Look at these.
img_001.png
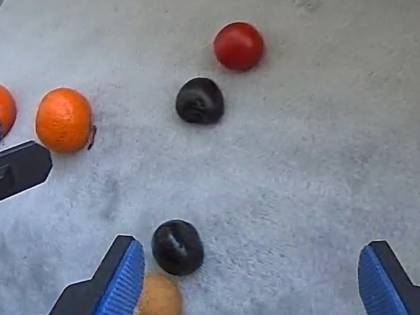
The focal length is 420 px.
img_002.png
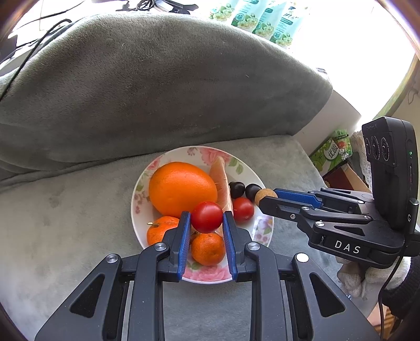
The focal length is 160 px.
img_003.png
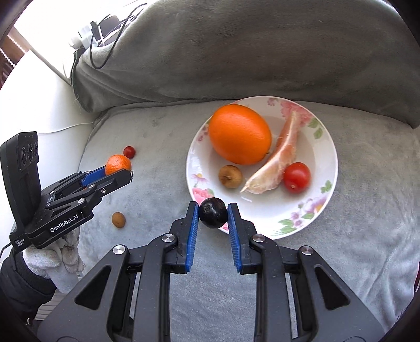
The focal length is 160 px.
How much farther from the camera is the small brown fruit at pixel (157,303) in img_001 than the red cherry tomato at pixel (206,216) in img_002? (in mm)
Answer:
55 mm
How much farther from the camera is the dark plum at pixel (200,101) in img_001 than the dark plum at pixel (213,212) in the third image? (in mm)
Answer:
89 mm
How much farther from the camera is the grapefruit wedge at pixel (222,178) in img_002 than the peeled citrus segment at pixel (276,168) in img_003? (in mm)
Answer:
50 mm
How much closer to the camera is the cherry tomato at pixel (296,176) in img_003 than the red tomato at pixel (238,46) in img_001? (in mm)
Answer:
57 mm
